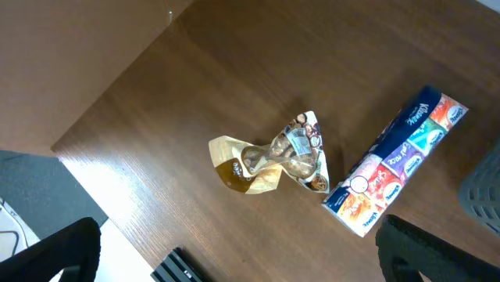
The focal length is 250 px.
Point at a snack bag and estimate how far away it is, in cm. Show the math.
Position in the image: (251, 164)
Edges: (219, 174), (322, 150)
Size in the image = sqrt((322 - 219)^2 + (174 - 150)^2) = 106 px
Physical size ≈ 18.4 cm
Distance from the camera = focal length * physical size / size in the image = 250 * 18.4 / 106 = 43.4 cm
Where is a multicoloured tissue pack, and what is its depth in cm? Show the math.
Position in the image: (363, 195)
Edges: (342, 221), (445, 96)
Size in the image = sqrt((445 - 342)^2 + (221 - 96)^2) = 162 px
Physical size ≈ 26.4 cm
Distance from the camera = focal length * physical size / size in the image = 250 * 26.4 / 162 = 40.7 cm
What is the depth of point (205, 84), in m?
0.538
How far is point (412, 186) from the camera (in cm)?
44.5
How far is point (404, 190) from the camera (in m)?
0.445
